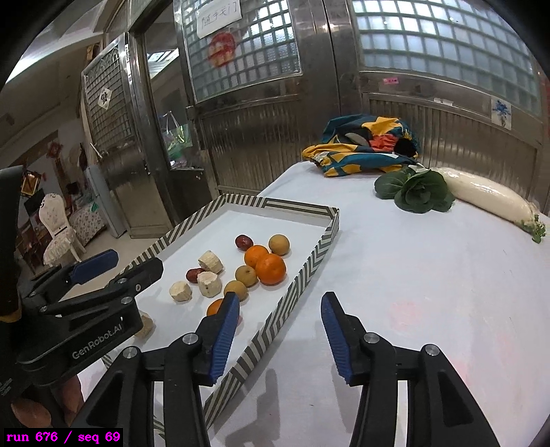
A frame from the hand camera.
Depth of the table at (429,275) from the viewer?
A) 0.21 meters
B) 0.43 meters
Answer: A
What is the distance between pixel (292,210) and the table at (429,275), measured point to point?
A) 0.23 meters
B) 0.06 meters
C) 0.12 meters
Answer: A
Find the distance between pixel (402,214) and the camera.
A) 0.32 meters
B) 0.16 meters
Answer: A
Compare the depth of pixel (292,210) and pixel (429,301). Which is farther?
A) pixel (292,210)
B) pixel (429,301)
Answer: A
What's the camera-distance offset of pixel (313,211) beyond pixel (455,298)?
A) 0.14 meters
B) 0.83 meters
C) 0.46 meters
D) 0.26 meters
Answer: A
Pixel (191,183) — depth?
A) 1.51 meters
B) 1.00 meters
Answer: A
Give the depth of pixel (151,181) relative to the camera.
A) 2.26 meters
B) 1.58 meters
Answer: B
